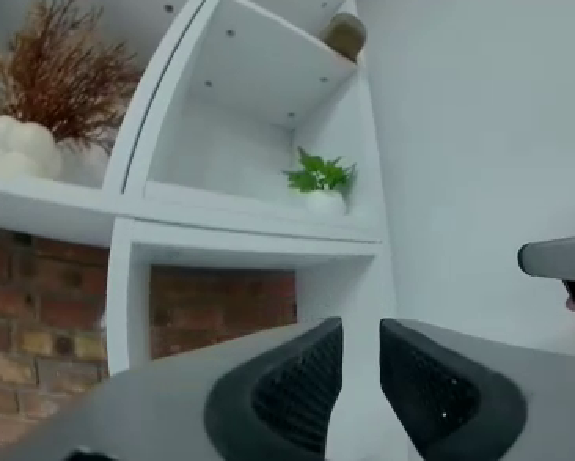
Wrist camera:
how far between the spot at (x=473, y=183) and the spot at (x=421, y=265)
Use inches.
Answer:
Approx. 7.6 inches
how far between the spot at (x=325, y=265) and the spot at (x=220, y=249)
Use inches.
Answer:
Approx. 8.0 inches
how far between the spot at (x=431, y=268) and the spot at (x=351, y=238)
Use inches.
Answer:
Approx. 9.7 inches
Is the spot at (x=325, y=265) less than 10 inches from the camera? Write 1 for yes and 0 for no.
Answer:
0
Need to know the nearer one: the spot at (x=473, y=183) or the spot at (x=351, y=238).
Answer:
The spot at (x=351, y=238)
